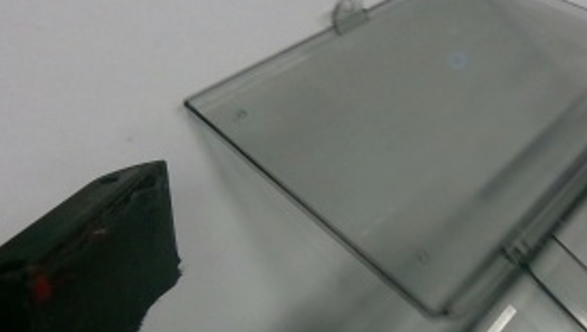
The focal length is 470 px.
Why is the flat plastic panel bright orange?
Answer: It isn't orange; it's clear with a greyish tint.
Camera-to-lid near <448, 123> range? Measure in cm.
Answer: ~20.2 centimetres
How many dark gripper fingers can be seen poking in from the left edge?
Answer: There is one dark gripper finger at the left.
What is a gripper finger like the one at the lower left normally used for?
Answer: It is normally used to grasp and hold objects.
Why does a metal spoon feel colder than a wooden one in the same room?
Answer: Metal conducts heat away from your hand faster than wood does.
